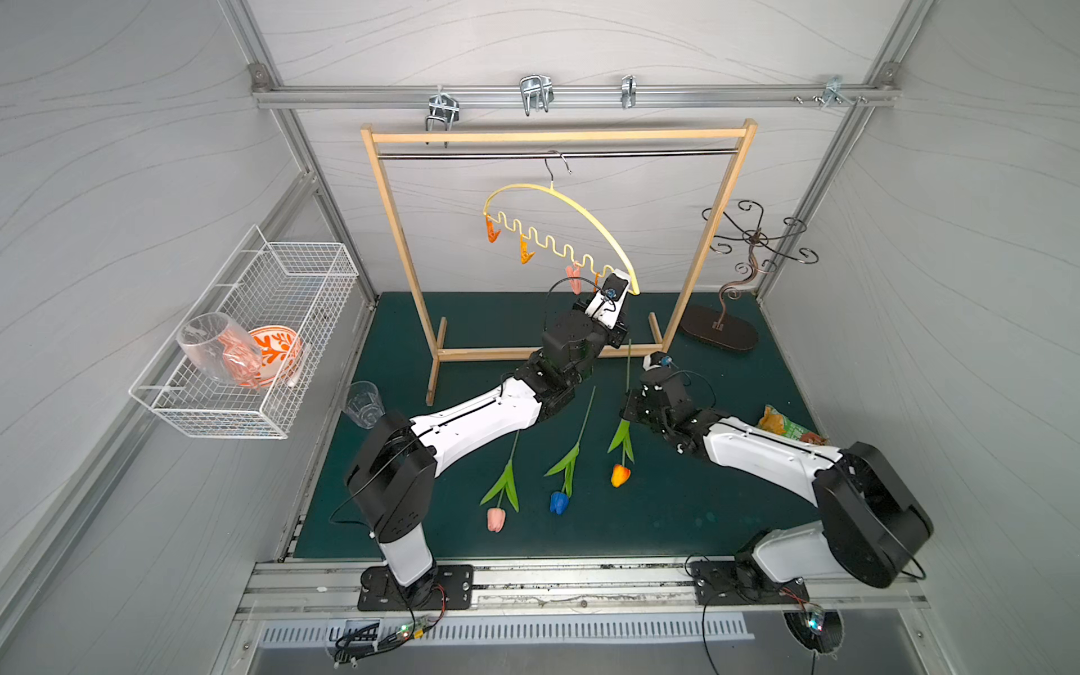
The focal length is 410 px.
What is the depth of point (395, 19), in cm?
75.2
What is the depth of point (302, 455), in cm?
93.1
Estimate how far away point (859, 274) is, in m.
0.891
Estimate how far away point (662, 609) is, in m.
0.736
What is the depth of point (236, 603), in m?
0.737
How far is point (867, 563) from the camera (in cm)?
43.9
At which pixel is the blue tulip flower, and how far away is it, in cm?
(559, 500), 82.6 cm
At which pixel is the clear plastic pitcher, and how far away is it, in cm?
(211, 341), 49.1 cm
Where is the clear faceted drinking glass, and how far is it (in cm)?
(365, 407), 98.4 cm
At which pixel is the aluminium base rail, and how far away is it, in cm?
(276, 585), 75.0 cm
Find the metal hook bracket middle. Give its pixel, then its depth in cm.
(536, 90), 78.3 cm
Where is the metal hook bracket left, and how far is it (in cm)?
(444, 107), 80.5 cm
